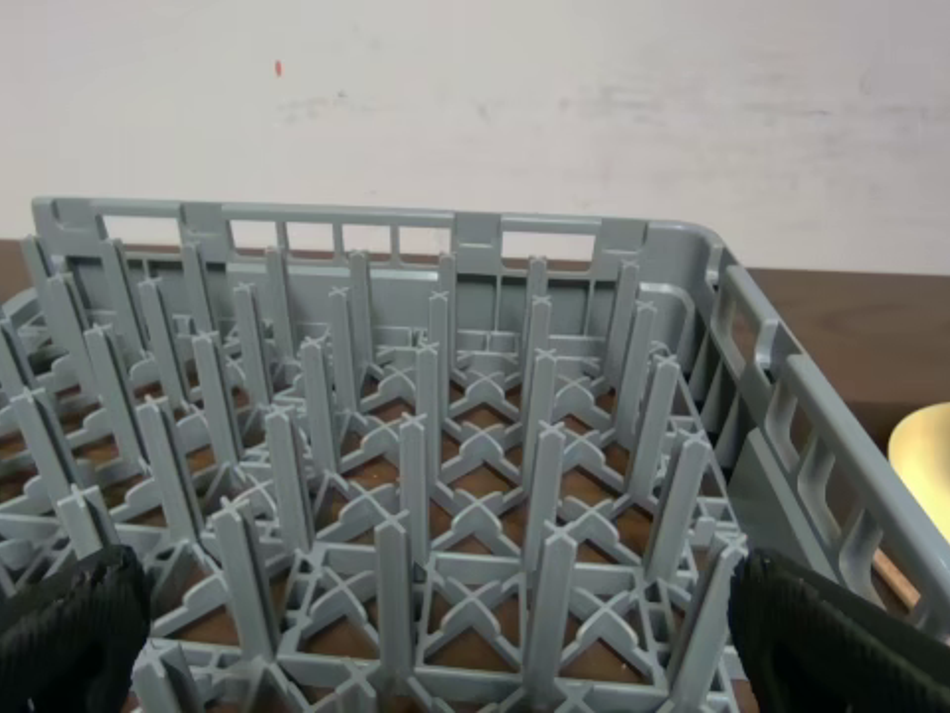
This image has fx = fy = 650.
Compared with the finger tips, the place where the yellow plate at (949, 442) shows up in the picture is higher.
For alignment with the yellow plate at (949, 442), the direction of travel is right.
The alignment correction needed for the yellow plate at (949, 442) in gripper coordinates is 28.7 cm to the right and 12.6 cm down.
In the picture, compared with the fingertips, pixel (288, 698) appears lower.
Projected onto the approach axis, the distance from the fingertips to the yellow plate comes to 22.8 cm.
